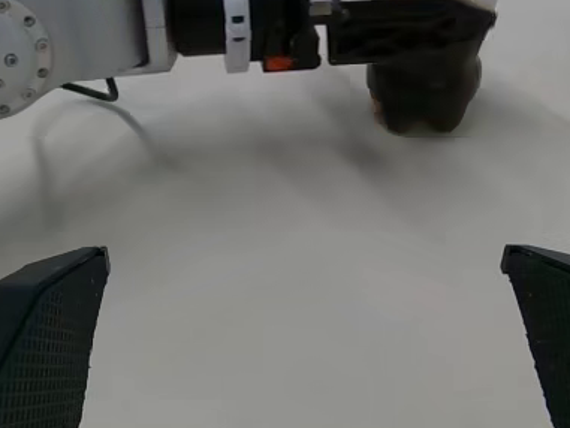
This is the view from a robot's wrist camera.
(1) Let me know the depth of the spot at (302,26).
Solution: Approximately 27.1 cm
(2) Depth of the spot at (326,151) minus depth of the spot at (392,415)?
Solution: Approximately 11.5 cm
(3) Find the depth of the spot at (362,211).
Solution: Approximately 29.2 cm
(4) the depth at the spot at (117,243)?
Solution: Approximately 29.3 cm
